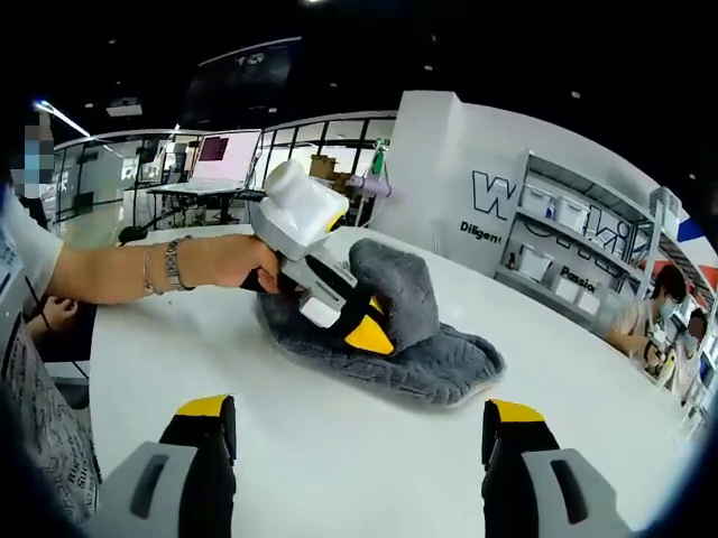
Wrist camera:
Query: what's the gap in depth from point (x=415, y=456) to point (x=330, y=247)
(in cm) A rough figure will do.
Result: 58 centimetres.
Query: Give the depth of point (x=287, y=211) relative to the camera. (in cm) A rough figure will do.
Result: 18 centimetres.
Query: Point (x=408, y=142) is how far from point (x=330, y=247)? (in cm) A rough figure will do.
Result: 291 centimetres.
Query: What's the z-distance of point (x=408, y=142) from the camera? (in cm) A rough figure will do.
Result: 281 centimetres.
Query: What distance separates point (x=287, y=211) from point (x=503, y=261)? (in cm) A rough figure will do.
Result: 256 centimetres.
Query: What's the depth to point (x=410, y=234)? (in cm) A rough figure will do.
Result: 301 centimetres.
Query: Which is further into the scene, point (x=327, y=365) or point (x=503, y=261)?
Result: Point (x=503, y=261).
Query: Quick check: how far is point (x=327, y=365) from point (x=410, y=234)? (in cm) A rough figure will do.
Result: 295 centimetres.
